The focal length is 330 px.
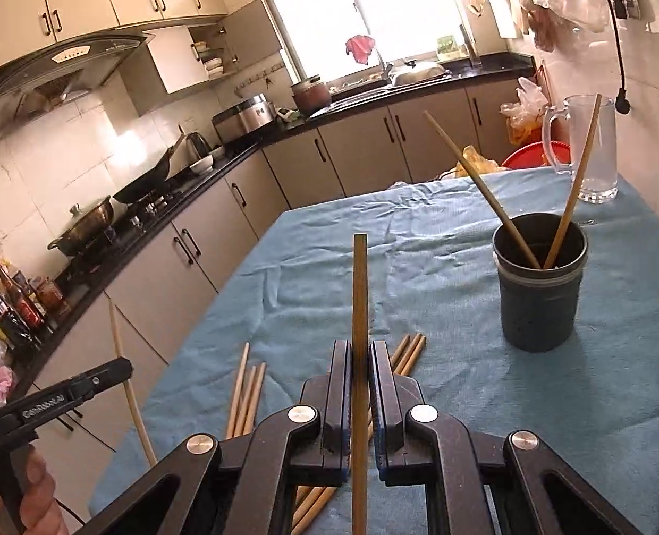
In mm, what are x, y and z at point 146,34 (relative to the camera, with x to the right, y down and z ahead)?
(-872, -1065, 1042)

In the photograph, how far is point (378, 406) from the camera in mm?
85

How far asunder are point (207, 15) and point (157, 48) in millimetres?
490

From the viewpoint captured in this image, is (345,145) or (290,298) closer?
(290,298)

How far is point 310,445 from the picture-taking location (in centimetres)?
7.3

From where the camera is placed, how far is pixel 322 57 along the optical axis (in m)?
1.83

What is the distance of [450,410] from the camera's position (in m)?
0.24

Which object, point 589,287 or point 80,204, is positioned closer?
point 589,287

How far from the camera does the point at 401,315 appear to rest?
353mm

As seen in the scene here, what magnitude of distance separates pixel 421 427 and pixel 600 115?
1.516 feet

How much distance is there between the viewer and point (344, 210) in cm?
62.9

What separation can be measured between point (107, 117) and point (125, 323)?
3.906 feet

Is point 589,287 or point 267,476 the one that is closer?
point 267,476

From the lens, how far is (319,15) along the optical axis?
64.62 inches

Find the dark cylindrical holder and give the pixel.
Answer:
[542,307]

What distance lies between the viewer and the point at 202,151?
177.5cm

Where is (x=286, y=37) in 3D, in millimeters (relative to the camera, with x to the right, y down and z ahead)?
(-316, -1533, 1778)

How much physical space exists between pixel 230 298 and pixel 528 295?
0.44 meters
